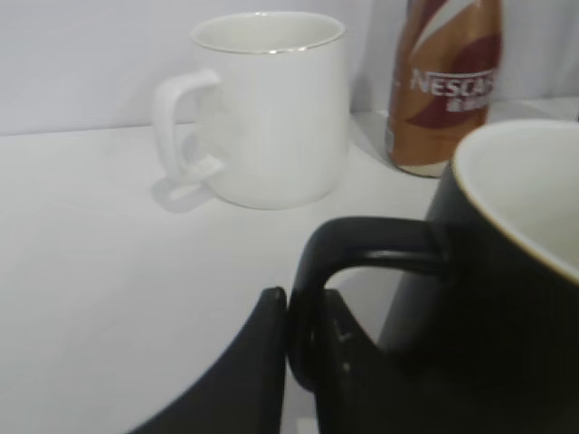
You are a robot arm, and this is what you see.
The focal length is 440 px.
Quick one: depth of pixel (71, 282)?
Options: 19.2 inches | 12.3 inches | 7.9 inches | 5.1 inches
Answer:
7.9 inches
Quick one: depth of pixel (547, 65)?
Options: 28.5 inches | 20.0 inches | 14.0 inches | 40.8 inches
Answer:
14.0 inches
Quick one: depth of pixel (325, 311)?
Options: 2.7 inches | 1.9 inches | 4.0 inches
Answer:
4.0 inches
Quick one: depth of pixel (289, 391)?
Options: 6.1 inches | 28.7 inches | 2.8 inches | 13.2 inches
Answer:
6.1 inches
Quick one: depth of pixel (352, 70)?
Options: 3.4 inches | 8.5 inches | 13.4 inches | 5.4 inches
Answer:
13.4 inches
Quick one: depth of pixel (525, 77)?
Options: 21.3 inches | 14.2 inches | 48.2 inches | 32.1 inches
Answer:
14.2 inches
